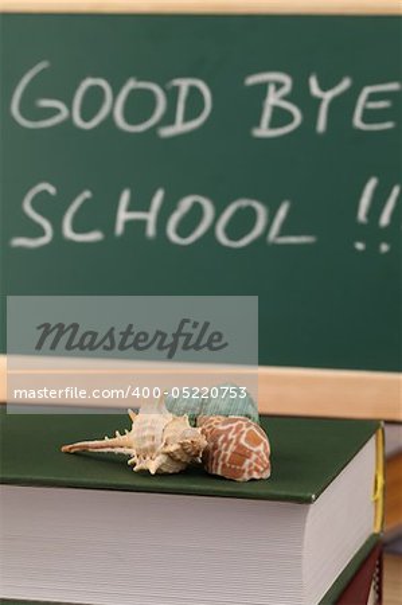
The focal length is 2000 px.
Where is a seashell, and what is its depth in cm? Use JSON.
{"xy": [152, 441], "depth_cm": 109.3}
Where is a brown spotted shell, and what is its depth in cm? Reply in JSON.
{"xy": [234, 448], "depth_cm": 107.5}
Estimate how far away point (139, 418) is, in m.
1.11
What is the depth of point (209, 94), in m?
1.41
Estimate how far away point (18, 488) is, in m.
1.10
